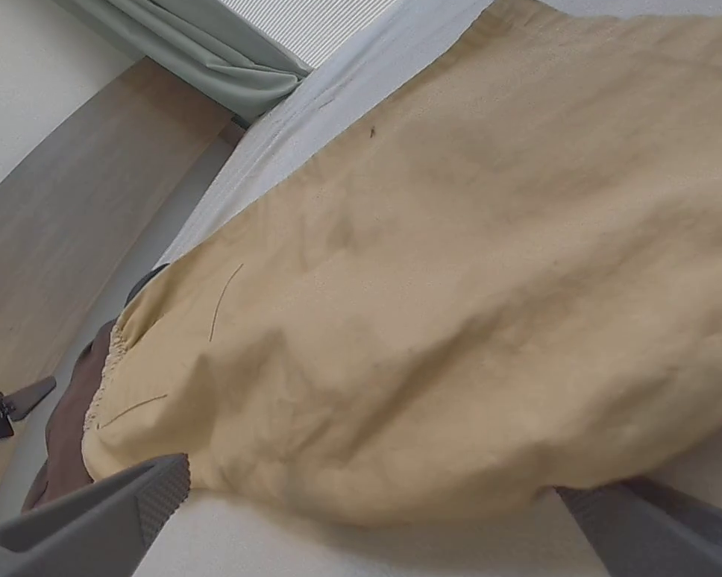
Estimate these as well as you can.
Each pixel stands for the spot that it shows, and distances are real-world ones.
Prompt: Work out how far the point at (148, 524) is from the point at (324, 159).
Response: Estimated: 25.3 cm.

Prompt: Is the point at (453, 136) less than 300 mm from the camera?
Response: yes

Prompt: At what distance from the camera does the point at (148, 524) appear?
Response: Somewhere near 7.3 cm.

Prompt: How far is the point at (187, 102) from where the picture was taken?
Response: Somewhere near 117.4 cm.

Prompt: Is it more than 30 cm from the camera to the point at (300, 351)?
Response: no

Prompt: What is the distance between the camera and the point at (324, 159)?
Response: 27.7 cm from the camera.

